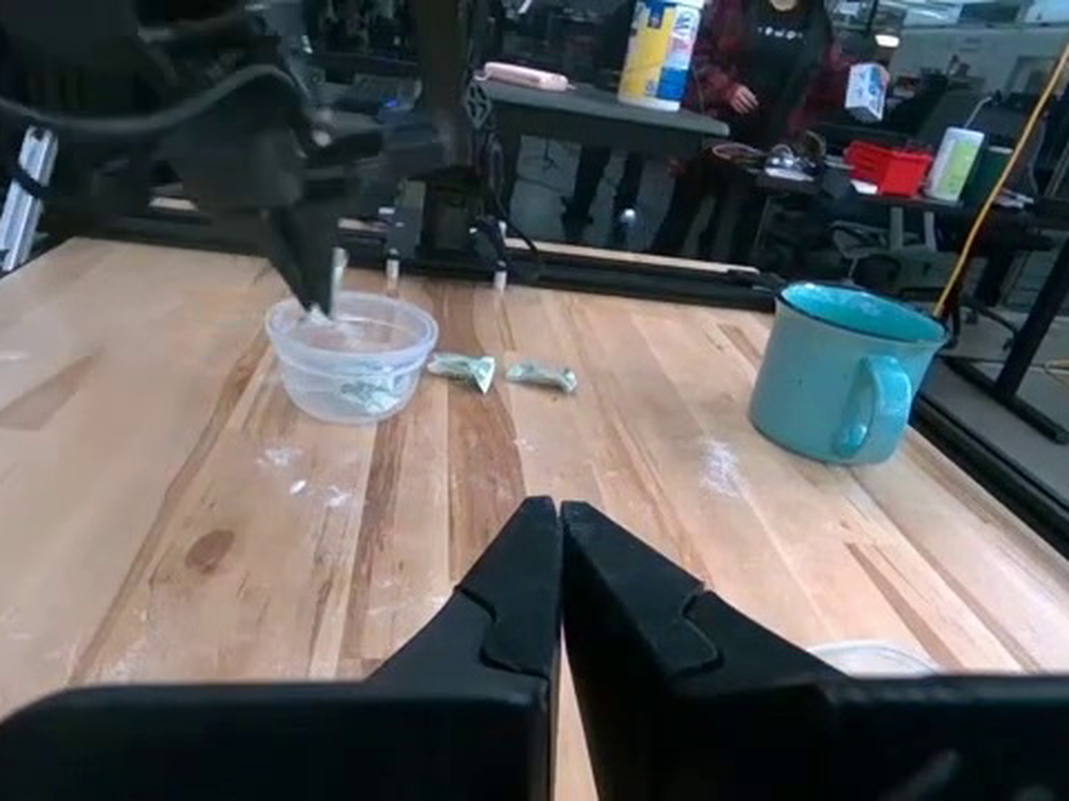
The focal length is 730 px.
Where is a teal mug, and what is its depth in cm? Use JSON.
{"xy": [851, 372], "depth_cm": 44.9}
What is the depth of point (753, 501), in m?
0.431
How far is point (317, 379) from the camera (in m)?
0.423
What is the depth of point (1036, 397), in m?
2.993
